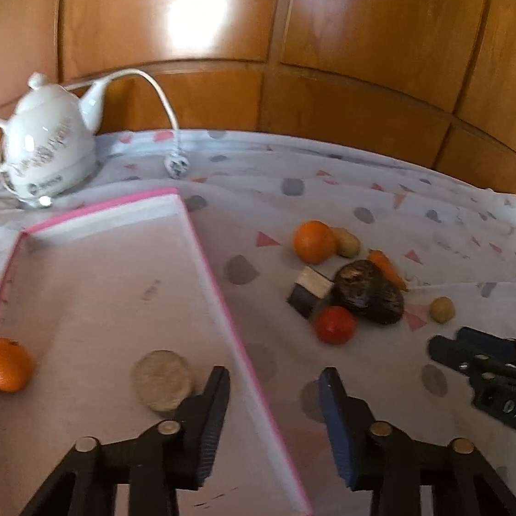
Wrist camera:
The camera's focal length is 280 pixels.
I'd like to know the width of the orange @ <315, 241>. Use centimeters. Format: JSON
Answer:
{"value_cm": 4.0}
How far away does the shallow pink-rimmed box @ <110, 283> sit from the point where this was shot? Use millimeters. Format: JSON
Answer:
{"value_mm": 210}
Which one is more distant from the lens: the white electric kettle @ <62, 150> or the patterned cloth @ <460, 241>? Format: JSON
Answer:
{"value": "patterned cloth"}
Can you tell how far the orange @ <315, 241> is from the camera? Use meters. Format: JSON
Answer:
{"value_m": 0.248}
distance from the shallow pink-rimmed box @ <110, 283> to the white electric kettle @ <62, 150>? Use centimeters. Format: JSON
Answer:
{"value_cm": 23.7}
